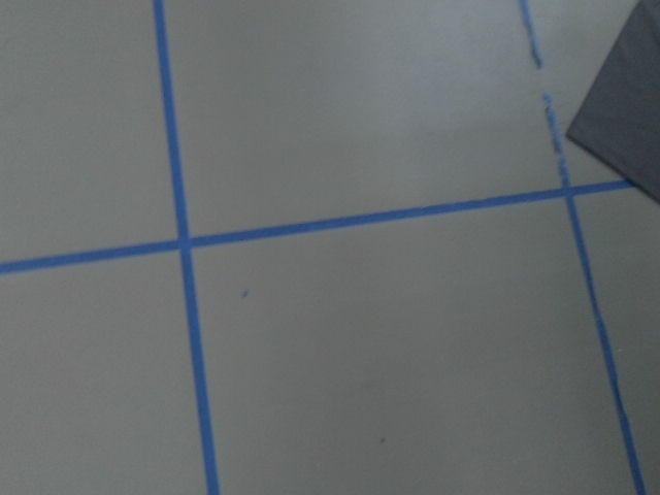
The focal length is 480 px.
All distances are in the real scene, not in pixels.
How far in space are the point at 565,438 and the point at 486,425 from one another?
0.085m

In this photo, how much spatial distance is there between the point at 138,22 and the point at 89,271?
24.8 cm

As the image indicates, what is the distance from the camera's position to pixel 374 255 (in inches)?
18.57

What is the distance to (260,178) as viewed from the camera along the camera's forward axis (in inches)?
18.26

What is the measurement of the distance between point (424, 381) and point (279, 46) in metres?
0.363

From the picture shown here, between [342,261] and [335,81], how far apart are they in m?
0.187

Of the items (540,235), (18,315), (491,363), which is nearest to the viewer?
(18,315)

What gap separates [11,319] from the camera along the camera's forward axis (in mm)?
407

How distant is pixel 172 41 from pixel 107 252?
0.215 meters

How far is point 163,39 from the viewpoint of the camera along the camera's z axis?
470mm

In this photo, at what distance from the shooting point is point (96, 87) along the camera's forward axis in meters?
0.451

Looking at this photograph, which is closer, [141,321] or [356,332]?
[141,321]

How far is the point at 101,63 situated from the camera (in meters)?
0.455

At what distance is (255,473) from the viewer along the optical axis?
420 mm

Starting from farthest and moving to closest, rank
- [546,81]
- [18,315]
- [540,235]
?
[546,81], [540,235], [18,315]

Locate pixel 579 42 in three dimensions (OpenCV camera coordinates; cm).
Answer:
(28.9, -24.1, 55.6)

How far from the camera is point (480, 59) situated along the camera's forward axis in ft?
1.733

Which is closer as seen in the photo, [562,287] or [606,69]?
[562,287]

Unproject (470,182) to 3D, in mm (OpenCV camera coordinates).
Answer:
(146, -71, 501)

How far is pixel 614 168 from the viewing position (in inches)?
21.04

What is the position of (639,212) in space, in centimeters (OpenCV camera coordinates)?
(34.3, -4.2, 53.0)

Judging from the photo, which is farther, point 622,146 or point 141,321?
point 622,146

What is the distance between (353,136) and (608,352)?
346 mm
